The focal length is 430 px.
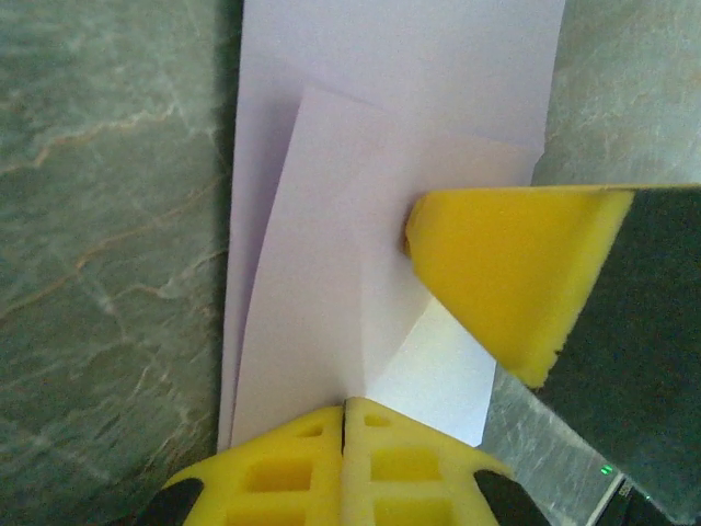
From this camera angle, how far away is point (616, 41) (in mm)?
145

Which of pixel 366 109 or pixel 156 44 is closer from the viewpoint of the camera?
pixel 156 44

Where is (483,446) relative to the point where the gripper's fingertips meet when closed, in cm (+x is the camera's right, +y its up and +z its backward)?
(4.7, -2.9, -5.7)

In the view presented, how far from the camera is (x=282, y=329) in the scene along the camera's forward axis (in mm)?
76

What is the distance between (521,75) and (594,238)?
0.209ft

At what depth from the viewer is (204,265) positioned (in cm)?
6.4

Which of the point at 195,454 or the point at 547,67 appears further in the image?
the point at 547,67

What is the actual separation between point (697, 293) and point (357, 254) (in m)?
0.05

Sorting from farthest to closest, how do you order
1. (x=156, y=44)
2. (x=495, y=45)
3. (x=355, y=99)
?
(x=495, y=45)
(x=355, y=99)
(x=156, y=44)

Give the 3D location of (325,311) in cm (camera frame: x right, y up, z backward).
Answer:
(-0.4, -0.9, -8.3)

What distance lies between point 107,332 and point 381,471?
0.05 meters

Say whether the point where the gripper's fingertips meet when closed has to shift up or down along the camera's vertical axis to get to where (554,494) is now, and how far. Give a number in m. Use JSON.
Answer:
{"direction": "down", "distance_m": 0.090}

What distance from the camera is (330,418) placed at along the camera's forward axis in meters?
0.08

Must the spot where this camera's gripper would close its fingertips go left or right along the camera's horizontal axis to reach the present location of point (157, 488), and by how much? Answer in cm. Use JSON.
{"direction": "left", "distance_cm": 3.1}

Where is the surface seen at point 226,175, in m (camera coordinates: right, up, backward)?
(-0.017, 0.013, -0.063)

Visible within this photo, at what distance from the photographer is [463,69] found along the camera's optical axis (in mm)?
94

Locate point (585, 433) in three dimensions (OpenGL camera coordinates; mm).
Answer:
(37, -26, -66)

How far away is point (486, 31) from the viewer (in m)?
0.10

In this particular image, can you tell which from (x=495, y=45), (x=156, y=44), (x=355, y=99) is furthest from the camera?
(x=495, y=45)

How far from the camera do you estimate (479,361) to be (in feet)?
0.43

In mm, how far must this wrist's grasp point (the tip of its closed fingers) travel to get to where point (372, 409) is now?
12

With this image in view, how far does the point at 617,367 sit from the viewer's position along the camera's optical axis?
0.206ft

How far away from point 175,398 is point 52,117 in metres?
0.04

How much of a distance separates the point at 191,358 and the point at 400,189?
0.05 m

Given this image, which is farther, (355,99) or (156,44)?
(355,99)

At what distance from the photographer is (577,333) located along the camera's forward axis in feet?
0.22

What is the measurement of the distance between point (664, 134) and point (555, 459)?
0.17 metres
